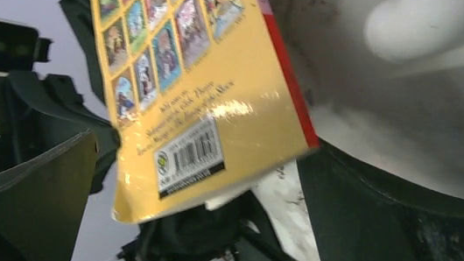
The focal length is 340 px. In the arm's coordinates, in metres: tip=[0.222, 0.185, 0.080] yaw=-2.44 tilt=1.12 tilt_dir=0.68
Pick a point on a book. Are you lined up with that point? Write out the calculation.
Book: pixel (207, 109)
Spot straight below the gripper: (195, 139)
Offset right in the image ~ 0.002 m
Offset up in the image ~ 0.021 m
Image right, in the arm's axes = (cos(yaw), sin(yaw)) = (cos(-2.44), sin(-2.44)) = (-0.764, -0.645)
Image up, in the arm's axes = (-sin(yaw), cos(yaw)) = (0.645, -0.764)
Move = offset right * image right + offset up * image up = 0.002 * (-0.764, -0.645) + 0.021 * (0.645, -0.764) = (0.012, -0.017) m
Target = tip + move = (0.222, 0.185) + (0.012, -0.017) = (0.234, 0.168) m
Distance to move = sqrt(0.012**2 + (-0.017)**2) = 0.021 m
Lined up (within 0.02 m)? 0.021 >= 0.02, so no
